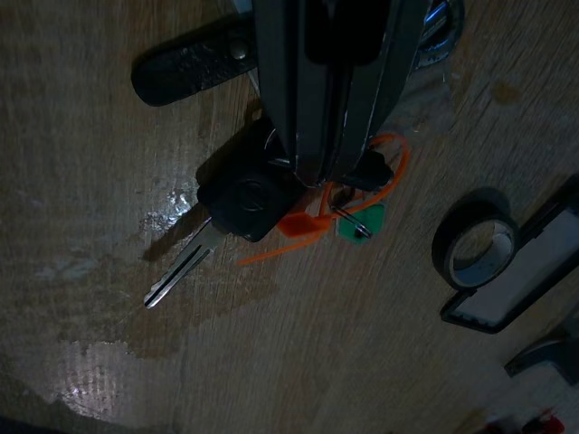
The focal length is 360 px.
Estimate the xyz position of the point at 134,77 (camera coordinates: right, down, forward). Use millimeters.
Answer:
(-42, -40, 98)

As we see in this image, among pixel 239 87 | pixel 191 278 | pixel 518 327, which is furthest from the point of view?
pixel 518 327

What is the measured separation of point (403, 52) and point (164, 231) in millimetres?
99

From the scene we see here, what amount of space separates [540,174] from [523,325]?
5.12 inches

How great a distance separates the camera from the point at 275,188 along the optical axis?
117 mm

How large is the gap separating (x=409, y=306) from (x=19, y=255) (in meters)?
0.177

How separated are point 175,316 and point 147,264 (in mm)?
32

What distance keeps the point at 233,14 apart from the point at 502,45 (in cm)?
9.3

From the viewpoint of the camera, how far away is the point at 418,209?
0.511 feet

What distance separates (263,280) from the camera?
157 mm

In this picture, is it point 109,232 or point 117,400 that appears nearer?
point 109,232

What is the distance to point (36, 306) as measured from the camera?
0.134 m

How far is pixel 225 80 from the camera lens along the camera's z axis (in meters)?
0.106

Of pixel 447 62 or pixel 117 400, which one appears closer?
pixel 447 62

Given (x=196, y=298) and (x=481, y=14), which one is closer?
(x=481, y=14)

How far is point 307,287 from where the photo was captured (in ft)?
0.544

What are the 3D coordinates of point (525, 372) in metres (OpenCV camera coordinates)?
(0.181, 0.115, 0.269)

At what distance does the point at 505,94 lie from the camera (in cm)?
13.4

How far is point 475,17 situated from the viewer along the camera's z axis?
0.377ft

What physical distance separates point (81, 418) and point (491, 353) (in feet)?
0.854

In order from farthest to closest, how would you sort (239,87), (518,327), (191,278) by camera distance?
(518,327), (191,278), (239,87)

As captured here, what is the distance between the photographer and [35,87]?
9.4 centimetres

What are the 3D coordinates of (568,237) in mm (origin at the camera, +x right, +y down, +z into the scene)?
(155, 8, 194)
